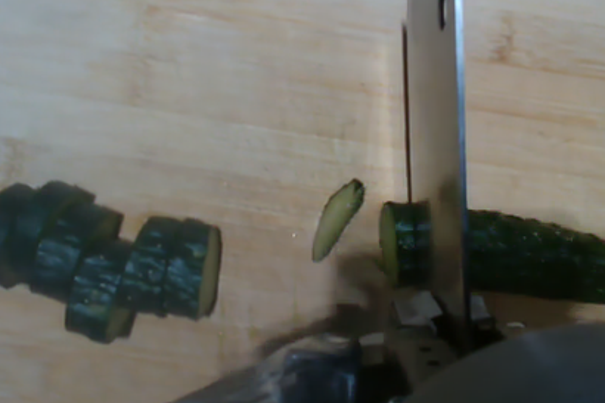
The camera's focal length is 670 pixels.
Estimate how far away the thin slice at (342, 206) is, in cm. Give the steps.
Physical size ≈ 3.4 cm
Opposite edges: (312, 250), (360, 180)
Apparent size = sqrt((360 - 312)^2 + (250 - 180)^2) = 85 px
Depth = focal length * physical size / apparent size = 670 * 3.4 / 85 = 26.8 cm
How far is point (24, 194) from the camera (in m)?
0.239
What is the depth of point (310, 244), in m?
0.266
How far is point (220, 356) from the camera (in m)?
0.265
